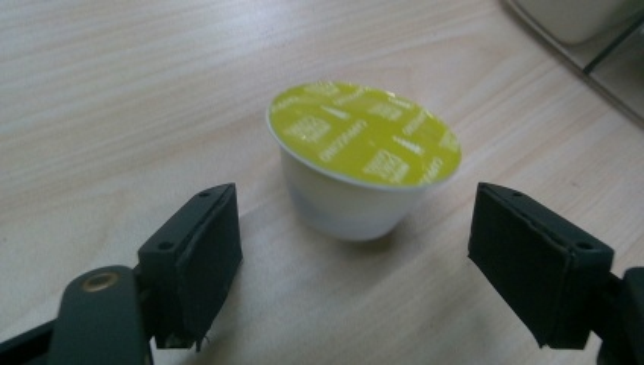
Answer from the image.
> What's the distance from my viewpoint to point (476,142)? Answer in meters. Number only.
0.137
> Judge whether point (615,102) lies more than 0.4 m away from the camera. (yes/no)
No
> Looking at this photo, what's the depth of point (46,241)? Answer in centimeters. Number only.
10.2
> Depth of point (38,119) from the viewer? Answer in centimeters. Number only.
12.0
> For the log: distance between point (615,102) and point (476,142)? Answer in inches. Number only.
3.2
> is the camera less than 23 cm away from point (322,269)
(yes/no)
Yes
